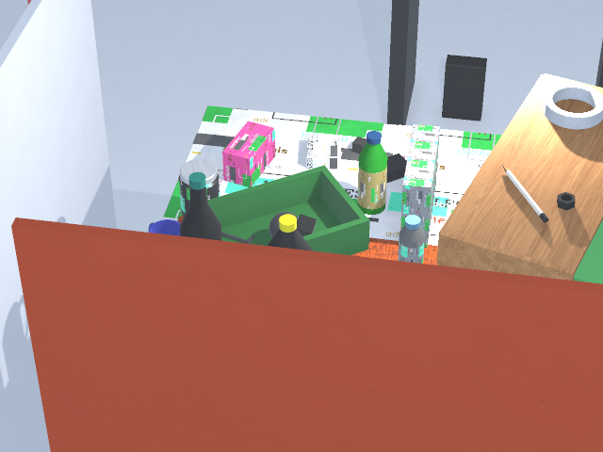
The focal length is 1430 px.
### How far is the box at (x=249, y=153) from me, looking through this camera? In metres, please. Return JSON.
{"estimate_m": 2.98}

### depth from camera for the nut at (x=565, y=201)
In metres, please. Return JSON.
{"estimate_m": 2.21}

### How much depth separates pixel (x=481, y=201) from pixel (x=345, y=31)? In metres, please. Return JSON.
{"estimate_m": 2.65}

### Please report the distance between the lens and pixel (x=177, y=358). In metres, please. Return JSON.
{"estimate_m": 2.18}

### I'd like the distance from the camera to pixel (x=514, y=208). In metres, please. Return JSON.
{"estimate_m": 2.22}

